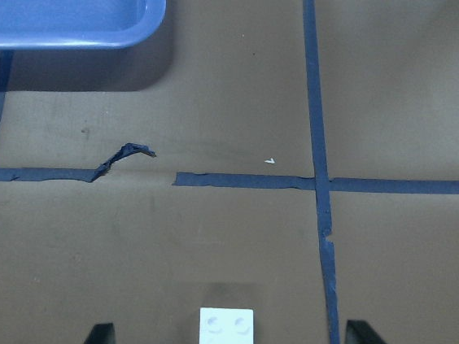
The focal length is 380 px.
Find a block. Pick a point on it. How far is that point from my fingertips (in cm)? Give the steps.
Where the fingertips would meet: at (229, 333), depth ≈ 16.0 cm
Block: at (226, 328), depth ≈ 21.8 cm
Forward = object depth − fingertip depth = 21.8 − 16.0 = 5.8 cm
Right of the fingertips ≈ 0.3 cm
Down from the fingertips ≈ 1.9 cm
Distance = √(forward² + right² + down²) = √(5.8² + 0.3² + 1.9²) = 6.1 cm
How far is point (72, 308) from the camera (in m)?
0.240
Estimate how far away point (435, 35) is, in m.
0.306
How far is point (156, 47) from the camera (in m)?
0.297
